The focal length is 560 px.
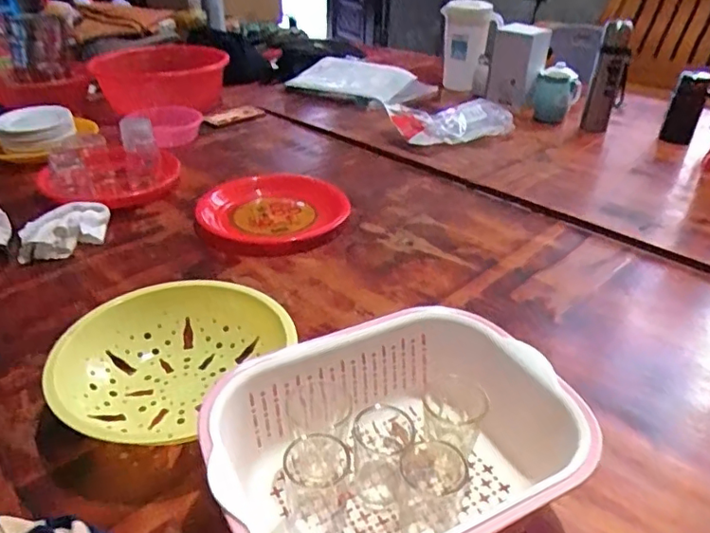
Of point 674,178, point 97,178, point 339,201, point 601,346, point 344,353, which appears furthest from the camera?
point 674,178

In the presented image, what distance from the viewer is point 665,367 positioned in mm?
705

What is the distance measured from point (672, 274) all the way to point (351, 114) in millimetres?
942

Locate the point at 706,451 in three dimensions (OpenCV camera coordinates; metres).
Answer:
(0.365, 0.192, 0.583)

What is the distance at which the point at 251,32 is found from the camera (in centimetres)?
244.3

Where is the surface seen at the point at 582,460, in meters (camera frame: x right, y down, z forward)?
(0.173, 0.147, 0.427)

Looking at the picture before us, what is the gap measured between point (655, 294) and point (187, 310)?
66.4cm

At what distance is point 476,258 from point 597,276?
7.27 inches

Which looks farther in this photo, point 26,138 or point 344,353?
point 26,138

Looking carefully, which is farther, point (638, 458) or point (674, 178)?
point (674, 178)

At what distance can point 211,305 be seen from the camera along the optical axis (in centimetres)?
71.4

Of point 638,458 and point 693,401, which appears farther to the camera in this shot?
point 693,401

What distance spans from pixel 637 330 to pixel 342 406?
0.45m

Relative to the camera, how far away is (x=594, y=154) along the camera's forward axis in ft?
4.48

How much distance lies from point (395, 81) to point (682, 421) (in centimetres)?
124.1

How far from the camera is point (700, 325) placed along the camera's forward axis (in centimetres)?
77.7

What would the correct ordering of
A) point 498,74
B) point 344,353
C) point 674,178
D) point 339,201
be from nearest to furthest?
point 344,353, point 339,201, point 674,178, point 498,74

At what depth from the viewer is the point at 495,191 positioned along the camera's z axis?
1.12m

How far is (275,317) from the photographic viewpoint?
0.68 metres

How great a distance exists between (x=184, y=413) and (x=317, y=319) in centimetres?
21.9

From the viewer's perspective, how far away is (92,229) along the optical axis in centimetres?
94.0

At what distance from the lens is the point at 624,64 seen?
1.29 meters

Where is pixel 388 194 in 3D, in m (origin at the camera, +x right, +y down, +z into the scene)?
(0.068, -0.146, 1.149)
